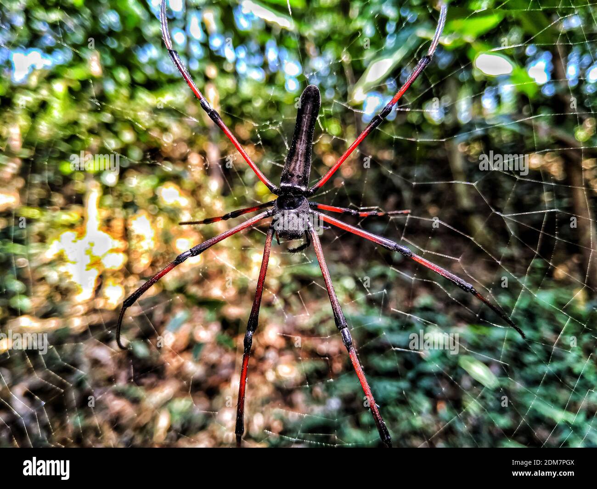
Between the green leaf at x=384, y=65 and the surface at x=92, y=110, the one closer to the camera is the green leaf at x=384, y=65.
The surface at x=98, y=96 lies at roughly three hundred sixty millimetres from the camera.
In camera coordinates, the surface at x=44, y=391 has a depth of three hundred fifty-one millimetres.
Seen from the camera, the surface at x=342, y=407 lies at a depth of three hundred sixty-one millimetres.
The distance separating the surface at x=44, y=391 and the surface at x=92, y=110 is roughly three hundred sixty-three millimetres.
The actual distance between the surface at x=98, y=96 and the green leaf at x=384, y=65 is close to three hundred fifty-two millimetres.
